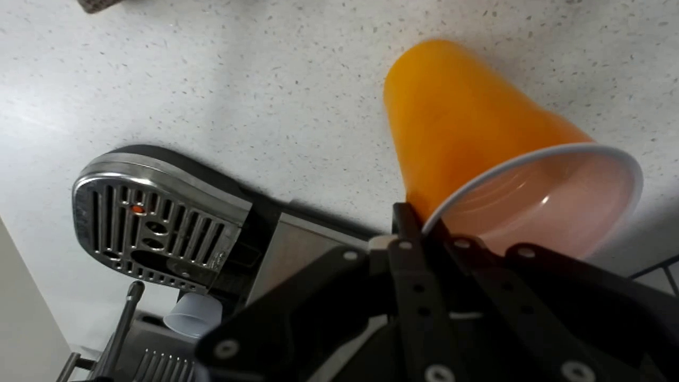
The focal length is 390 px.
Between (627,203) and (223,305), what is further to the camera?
(223,305)

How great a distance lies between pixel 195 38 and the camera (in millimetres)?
246

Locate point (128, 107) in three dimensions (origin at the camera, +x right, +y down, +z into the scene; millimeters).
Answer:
(-162, -63, 296)

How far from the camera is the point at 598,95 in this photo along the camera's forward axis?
23.9 centimetres

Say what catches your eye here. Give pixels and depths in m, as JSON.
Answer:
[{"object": "orange cup", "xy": [461, 105], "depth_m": 0.153}]

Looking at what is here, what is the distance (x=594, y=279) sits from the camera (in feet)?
0.356

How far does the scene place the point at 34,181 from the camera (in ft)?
1.227

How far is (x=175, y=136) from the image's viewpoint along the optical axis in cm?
31.4

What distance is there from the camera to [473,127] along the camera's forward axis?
140 millimetres

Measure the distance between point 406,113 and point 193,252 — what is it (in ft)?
0.860

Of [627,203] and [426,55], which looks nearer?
[627,203]

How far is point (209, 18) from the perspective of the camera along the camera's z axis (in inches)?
9.24

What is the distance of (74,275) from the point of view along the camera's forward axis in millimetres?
533

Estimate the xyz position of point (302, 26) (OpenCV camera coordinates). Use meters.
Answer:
(-0.024, -0.098, 0.232)

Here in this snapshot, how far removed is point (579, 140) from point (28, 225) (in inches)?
21.20

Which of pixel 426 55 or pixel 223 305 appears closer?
pixel 426 55

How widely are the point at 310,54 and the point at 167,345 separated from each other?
514 millimetres

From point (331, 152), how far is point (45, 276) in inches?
19.43
